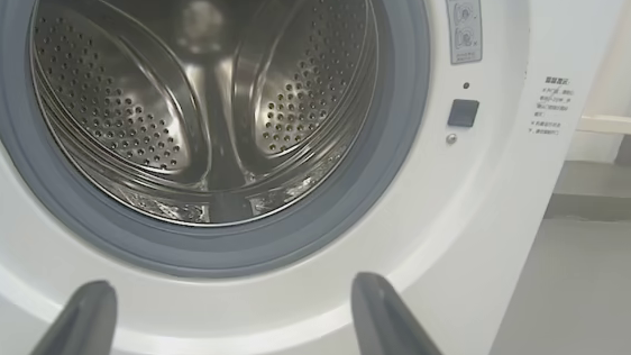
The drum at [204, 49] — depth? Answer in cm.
75.0
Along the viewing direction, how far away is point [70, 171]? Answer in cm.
43.1
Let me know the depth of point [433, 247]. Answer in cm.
51.1
